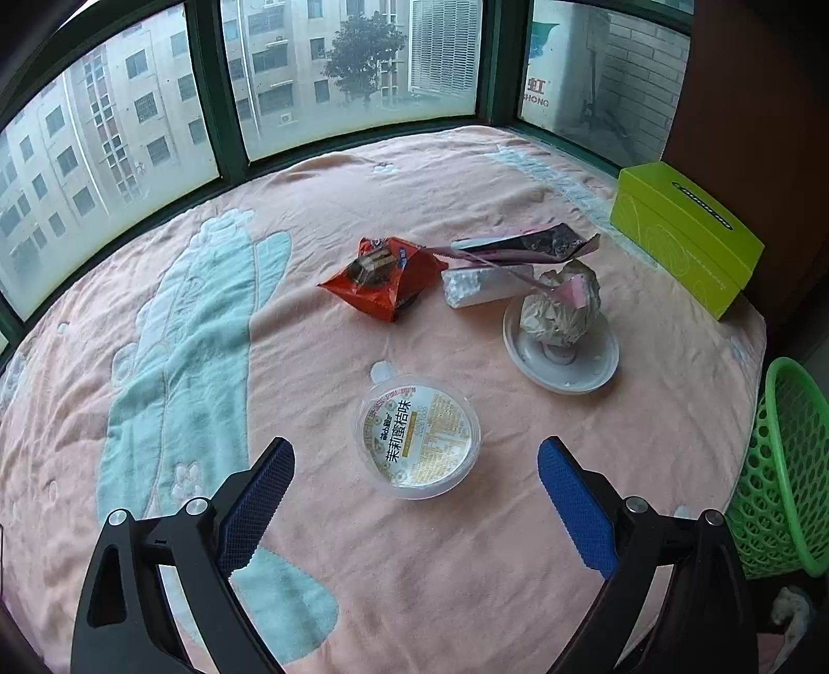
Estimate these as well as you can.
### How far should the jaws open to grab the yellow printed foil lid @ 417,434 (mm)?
66 mm

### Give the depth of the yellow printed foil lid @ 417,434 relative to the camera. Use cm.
17 cm

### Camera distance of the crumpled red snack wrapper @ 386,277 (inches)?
10 in

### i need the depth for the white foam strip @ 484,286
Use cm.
21 cm

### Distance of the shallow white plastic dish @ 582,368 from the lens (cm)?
22 cm

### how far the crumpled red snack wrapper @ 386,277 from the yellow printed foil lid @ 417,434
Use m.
0.13 m

